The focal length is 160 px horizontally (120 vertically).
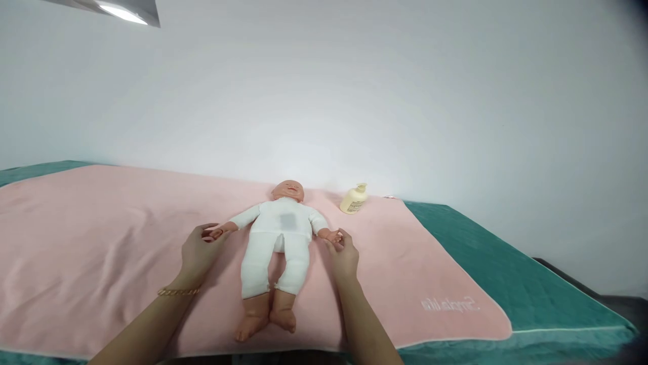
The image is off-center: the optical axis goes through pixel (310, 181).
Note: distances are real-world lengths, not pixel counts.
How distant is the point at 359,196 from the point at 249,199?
40.3 centimetres

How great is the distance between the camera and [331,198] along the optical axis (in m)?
0.723

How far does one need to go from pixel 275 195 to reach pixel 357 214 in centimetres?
33.0

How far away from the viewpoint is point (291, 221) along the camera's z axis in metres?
0.434

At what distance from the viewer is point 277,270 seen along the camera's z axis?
0.368m

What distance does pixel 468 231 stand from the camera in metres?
0.682

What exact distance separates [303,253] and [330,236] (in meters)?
0.093

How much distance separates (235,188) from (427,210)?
891 mm

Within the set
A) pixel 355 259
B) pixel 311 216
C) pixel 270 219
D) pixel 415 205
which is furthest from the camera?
pixel 415 205

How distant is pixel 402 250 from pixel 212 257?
1.678ft

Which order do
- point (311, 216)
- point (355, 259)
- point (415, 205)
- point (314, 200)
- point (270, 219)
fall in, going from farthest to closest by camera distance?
point (415, 205) > point (314, 200) > point (311, 216) > point (270, 219) > point (355, 259)

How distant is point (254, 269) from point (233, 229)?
0.455 feet

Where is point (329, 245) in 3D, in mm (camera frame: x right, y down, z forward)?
(49, 213, 403)

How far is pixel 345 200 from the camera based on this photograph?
601 millimetres

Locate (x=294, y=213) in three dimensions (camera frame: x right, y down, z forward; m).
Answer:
(-0.047, 0.122, 0.471)

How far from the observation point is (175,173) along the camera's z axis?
79.7 cm

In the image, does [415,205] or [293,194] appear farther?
[415,205]

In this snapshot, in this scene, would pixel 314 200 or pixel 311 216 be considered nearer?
pixel 311 216

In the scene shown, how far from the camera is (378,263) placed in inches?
16.76

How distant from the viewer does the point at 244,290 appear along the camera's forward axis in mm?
294

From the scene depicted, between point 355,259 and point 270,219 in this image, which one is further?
point 270,219

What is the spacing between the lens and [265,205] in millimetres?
508

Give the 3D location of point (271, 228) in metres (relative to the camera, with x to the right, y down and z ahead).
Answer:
(-0.098, 0.157, 0.401)
